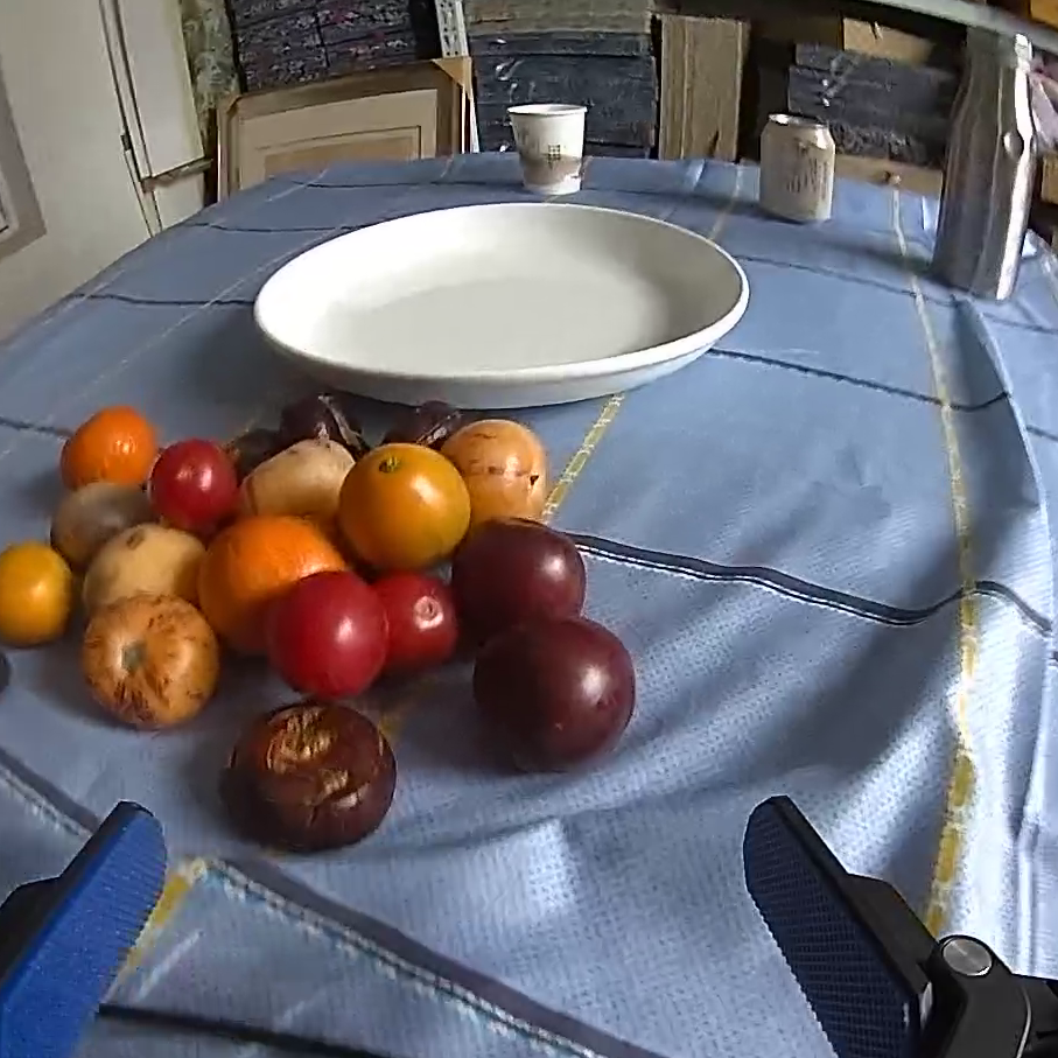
<question>What's the actual width across the wrinkled dark-brown fruit?
[1] 8.5cm
[2] 18.2cm
[3] 4.0cm
[4] 1.9cm</question>
<answer>3</answer>
<question>Quick one: depth of the wrinkled dark-brown fruit?
[1] 15.7cm
[2] 32.2cm
[3] 66.2cm
[4] 136.2cm</question>
<answer>1</answer>
<question>Estimate the distance between the camera and the oval white plate.
[1] 109.5cm
[2] 64.7cm
[3] 38.3cm
[4] 185.2cm</question>
<answer>3</answer>
